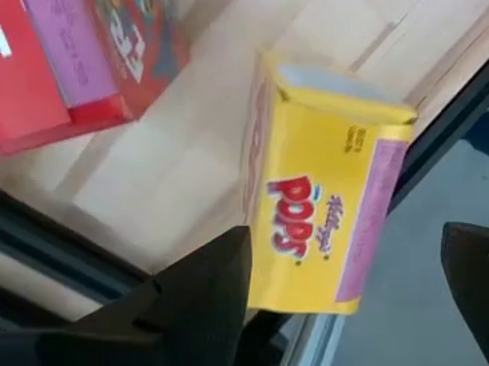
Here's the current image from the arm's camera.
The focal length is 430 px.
Could you estimate how far the red box at x=59, y=63 is from the camera? Roughly is fine. Don't use digits. Answer: Ten centimetres.
What advance is still needed to bring the fingertips level with the yellow cereal box at x=330, y=131? Roughly is fine. Don't use digits. Answer: Two centimetres.
If you want to line up with the red box at x=59, y=63, is it a left or a right move? Answer: Left.
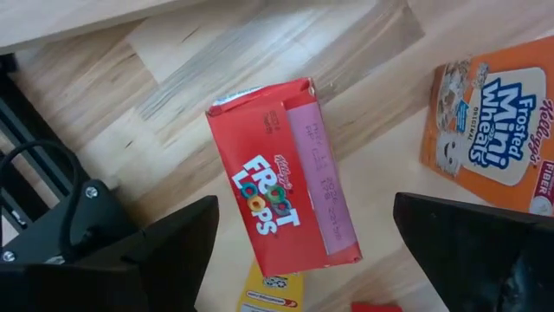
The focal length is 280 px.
Could you estimate how far the red box at x=266, y=121 is from the camera? Roughly is fine. Don't use digits. Answer: Nine centimetres.
What advance is still needed to bring the fingertips level with the orange cereal box at x=487, y=146? Roughly is fine. Don't use digits. Answer: Four centimetres.
If you want to line up with the red box at x=266, y=121, is it a left or a right move? Answer: Left.
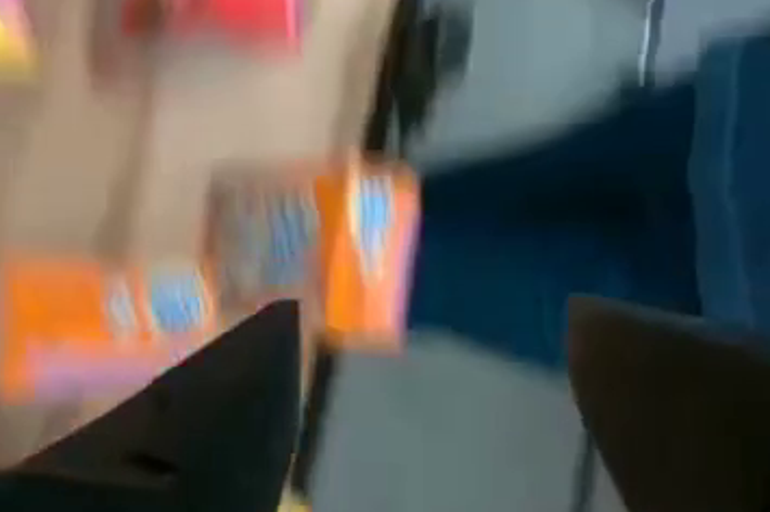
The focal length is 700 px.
Could you estimate how far the orange box at x=313, y=224 is from the camera? Roughly is fine. Don't use digits. Answer: Thirty centimetres.
If you want to line up with the orange box at x=313, y=224, is it a left or a right move? Answer: Left.
